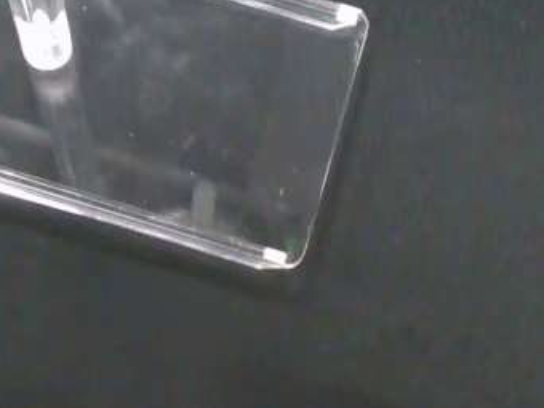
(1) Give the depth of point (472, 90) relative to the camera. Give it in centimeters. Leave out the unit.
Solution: 33.6
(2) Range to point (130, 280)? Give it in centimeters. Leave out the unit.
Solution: 30.0
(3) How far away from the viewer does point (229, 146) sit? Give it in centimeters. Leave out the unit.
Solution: 31.8
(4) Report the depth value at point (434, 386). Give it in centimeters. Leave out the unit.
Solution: 30.0
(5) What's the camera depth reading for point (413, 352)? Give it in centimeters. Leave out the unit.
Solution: 30.3
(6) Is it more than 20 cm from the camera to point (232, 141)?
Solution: yes
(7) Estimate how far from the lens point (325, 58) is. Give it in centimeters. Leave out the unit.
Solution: 33.3
